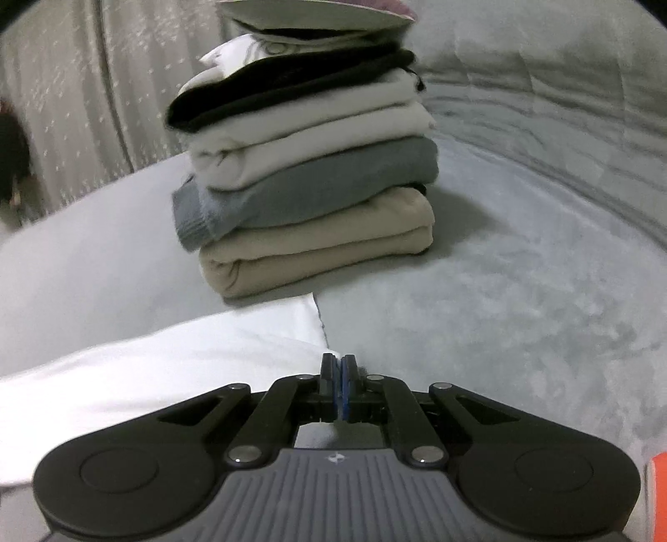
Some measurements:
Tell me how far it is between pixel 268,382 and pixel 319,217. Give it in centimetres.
Approx. 12.1 cm.
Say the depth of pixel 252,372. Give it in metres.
Approx. 0.175 m.
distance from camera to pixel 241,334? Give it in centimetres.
Approx. 20.2 cm.
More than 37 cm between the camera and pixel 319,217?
No.
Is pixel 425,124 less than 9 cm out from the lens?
No.
